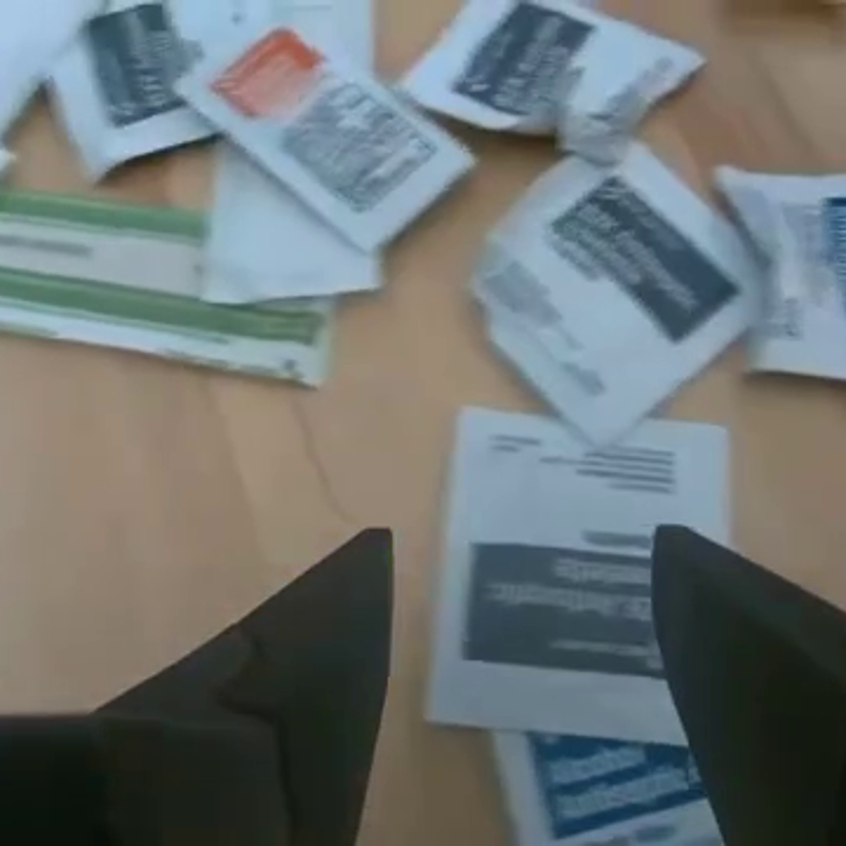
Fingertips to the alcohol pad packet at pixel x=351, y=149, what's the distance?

The straight-line distance between the gripper tips and the alcohol pad packet at pixel x=351, y=149 is 9.7 cm.

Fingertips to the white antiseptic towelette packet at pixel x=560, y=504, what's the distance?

The straight-line distance between the gripper tips and the white antiseptic towelette packet at pixel x=560, y=504 is 2.9 cm.

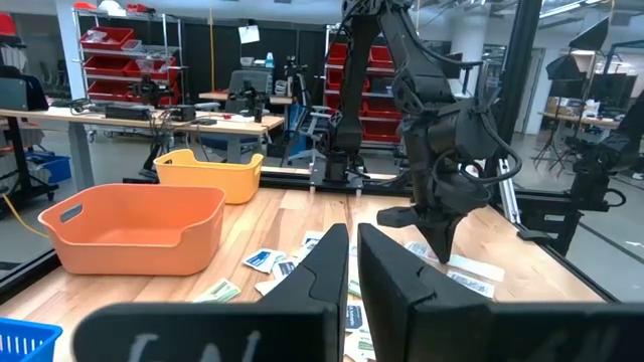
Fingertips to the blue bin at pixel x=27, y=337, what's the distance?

The straight-line distance between the gripper tips and the blue bin at pixel x=27, y=337 is 30.0 cm.

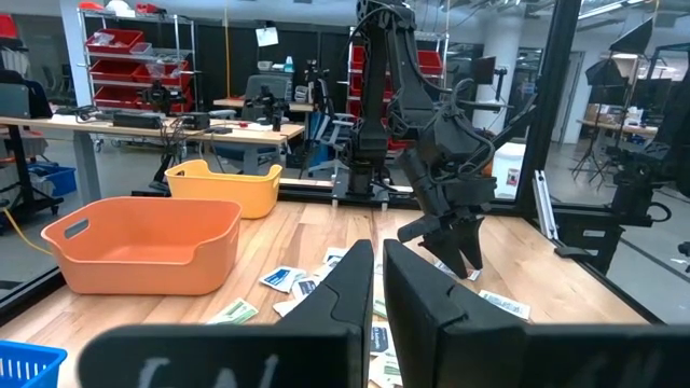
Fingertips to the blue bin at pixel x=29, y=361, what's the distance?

The straight-line distance between the gripper tips and the blue bin at pixel x=29, y=361 is 30.1 cm.

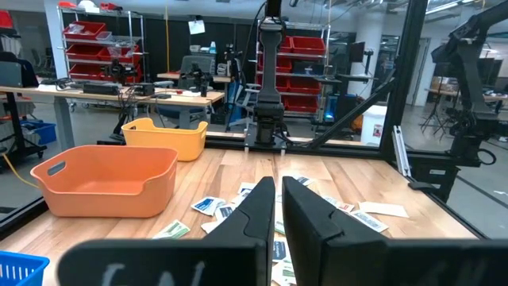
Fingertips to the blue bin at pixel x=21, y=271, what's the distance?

The straight-line distance between the gripper tips and the blue bin at pixel x=21, y=271 is 30.4 cm.

